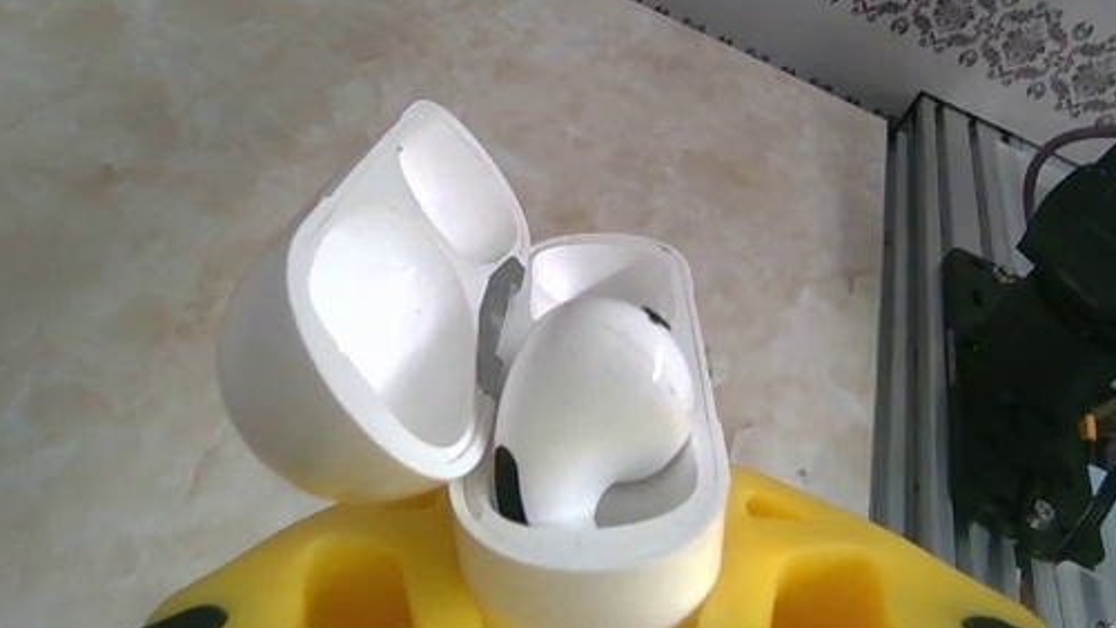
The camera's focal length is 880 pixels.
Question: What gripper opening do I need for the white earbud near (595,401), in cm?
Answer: Probably around 1.5 cm.

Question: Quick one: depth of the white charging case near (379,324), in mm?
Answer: That's 67 mm.

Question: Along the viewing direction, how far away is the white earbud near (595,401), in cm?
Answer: Close to 6.5 cm.

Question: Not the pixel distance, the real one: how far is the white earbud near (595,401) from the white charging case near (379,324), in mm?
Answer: It comes to 17 mm.

